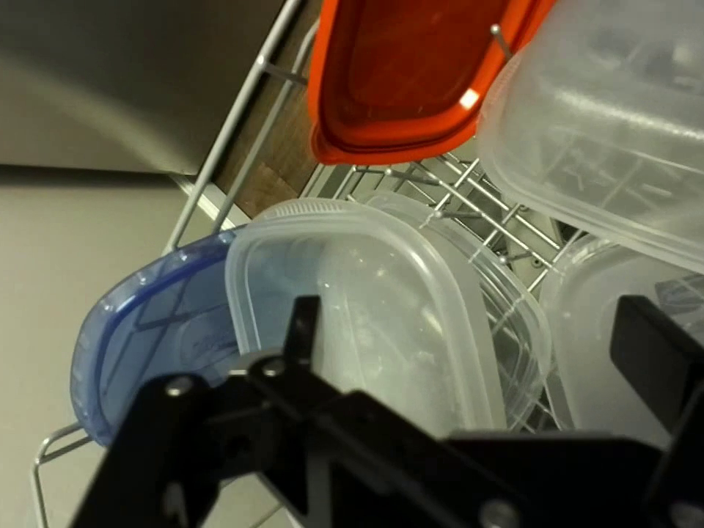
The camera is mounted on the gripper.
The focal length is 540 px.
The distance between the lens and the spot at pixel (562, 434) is 9.7 cm.
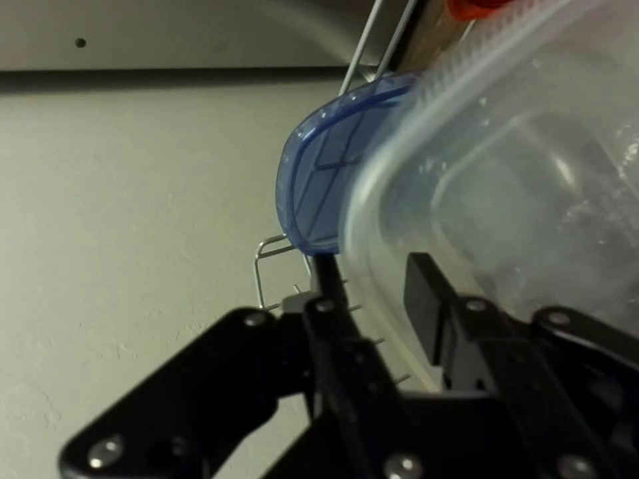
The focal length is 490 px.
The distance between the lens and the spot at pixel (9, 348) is 48.1 cm.
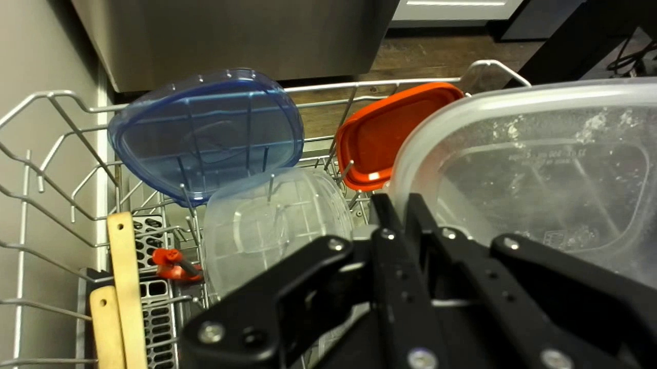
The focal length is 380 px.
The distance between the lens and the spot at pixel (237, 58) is 98.8 cm.
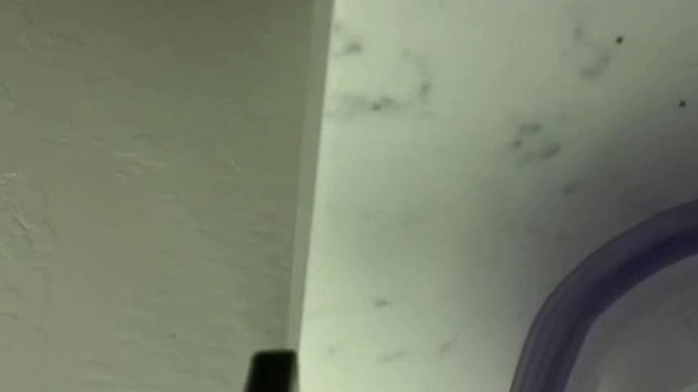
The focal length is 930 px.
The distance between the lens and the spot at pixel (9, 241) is 39.6 cm.
